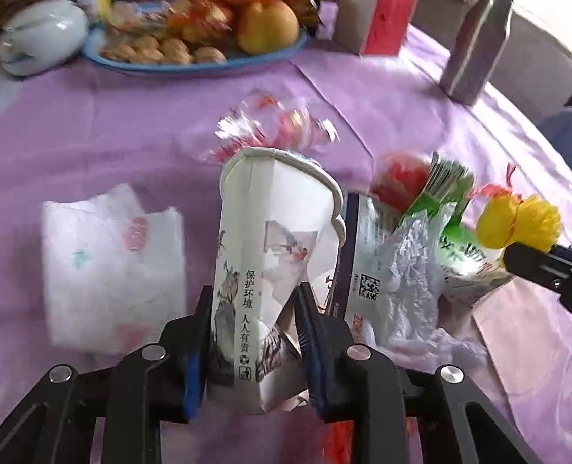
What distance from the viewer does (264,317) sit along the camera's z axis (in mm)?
93

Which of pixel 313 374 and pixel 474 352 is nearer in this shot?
pixel 313 374

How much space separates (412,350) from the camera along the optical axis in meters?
0.115

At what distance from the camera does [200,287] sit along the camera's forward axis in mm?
170

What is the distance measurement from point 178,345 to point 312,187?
67 mm

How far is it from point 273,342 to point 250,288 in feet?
0.063

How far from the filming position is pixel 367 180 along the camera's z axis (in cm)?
24.3

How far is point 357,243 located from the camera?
168 millimetres

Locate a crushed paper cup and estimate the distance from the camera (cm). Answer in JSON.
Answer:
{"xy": [272, 256], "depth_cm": 9.6}

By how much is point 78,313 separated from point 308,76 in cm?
33.0

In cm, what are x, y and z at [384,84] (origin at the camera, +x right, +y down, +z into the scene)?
(13.2, -18.8, 36.0)

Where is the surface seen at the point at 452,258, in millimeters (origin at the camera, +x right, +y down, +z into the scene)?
(111, 19, 187)

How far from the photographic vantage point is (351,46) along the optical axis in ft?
1.334

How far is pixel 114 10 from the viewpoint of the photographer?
1.071 feet

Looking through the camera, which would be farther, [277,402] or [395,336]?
[395,336]

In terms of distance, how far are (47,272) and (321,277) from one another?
0.477ft

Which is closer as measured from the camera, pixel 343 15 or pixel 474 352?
pixel 474 352

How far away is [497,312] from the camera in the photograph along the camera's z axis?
0.191 meters
